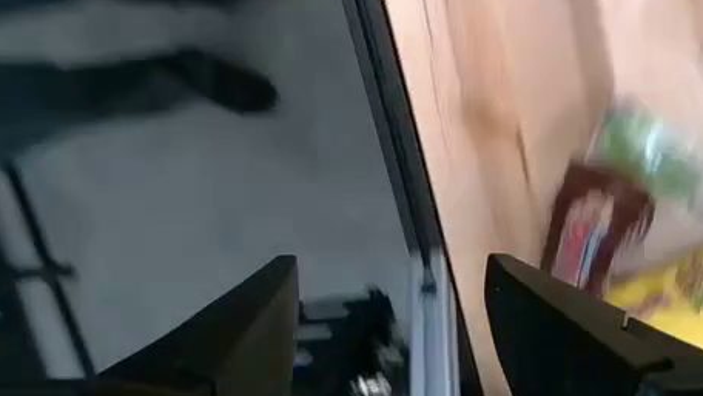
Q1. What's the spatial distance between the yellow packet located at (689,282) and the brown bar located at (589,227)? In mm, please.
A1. around 48 millimetres

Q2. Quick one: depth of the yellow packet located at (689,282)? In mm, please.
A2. around 227 millimetres

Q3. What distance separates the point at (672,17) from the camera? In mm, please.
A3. around 212 millimetres

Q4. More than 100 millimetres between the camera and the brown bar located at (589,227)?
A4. yep

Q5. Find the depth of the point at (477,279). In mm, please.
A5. around 273 millimetres

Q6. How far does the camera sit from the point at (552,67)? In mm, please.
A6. around 232 millimetres

